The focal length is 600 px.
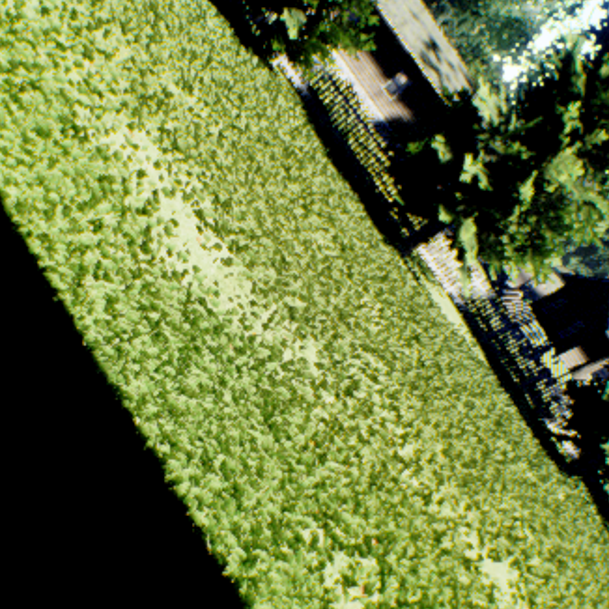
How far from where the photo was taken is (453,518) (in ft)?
28.0

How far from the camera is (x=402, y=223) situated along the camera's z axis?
2168cm

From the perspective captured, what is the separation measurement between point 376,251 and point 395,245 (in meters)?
3.99

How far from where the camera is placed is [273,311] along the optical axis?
7.50 m

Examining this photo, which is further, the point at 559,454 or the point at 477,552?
the point at 559,454

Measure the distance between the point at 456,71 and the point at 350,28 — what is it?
2788 cm

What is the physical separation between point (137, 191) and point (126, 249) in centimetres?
121

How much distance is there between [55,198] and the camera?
475cm

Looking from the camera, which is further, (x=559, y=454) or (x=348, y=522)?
(x=559, y=454)

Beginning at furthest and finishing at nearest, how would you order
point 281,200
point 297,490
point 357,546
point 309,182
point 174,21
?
point 309,182 → point 174,21 → point 281,200 → point 357,546 → point 297,490

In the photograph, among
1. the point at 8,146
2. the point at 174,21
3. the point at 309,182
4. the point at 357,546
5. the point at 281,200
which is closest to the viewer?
the point at 8,146

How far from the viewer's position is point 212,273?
21.8ft

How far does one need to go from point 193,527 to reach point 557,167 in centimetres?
1575

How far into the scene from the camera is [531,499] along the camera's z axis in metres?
13.8

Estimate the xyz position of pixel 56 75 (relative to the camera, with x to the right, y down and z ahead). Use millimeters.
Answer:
(-2595, -2359, 6151)

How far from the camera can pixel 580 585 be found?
12316 mm

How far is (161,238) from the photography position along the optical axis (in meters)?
6.06

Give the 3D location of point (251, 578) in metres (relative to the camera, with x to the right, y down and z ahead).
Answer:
(-0.38, 1.93, 4.03)

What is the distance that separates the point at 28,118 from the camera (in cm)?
519

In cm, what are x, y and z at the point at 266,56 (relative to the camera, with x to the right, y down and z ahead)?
(-132, -741, 1903)

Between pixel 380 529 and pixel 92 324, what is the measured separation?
375 cm

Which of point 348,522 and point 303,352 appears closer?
point 348,522

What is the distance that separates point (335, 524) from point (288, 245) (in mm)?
5080
